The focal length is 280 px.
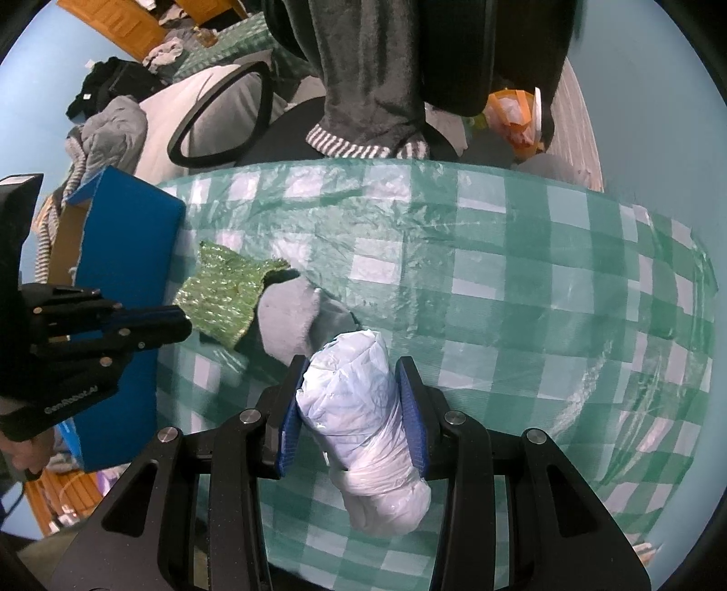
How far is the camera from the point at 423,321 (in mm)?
177

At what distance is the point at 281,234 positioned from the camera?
8.67 inches

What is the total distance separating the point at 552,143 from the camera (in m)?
0.63

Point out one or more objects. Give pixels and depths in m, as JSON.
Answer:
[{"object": "orange bag", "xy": [513, 113], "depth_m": 0.500}, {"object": "green scrub cloth", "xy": [223, 296], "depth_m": 0.187}, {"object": "tablecloth", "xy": [545, 296], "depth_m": 0.153}, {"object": "grey garment", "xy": [363, 68], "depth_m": 0.350}, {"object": "rolled white plastic bag", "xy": [358, 418], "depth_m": 0.090}]

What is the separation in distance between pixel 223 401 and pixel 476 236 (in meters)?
0.24

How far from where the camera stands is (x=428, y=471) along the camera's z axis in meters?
0.06

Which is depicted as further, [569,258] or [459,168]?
[459,168]

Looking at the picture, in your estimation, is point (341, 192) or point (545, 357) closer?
point (545, 357)

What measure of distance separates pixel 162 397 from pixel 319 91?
1.46 metres

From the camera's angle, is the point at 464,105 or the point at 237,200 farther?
the point at 464,105

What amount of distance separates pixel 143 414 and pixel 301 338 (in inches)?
9.61

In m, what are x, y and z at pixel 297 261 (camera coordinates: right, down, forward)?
(-0.041, -0.026, 0.212)

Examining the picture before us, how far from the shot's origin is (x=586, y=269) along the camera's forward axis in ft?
0.47

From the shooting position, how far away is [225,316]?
180mm

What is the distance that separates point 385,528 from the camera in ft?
0.28

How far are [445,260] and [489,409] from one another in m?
0.10

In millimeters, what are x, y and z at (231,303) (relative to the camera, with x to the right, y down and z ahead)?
(-83, 6, 181)

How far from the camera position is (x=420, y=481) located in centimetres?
9.1
